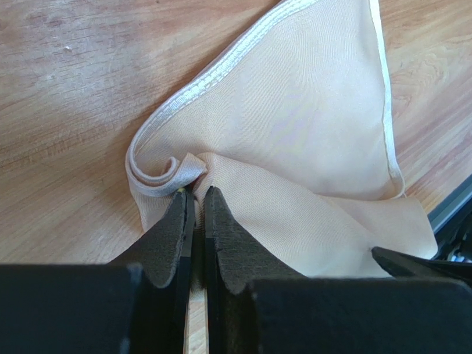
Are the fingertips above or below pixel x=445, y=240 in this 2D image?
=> above
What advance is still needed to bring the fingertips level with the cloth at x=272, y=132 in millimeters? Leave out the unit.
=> 47
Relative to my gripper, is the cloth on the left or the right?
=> right
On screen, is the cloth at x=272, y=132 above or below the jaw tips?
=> above
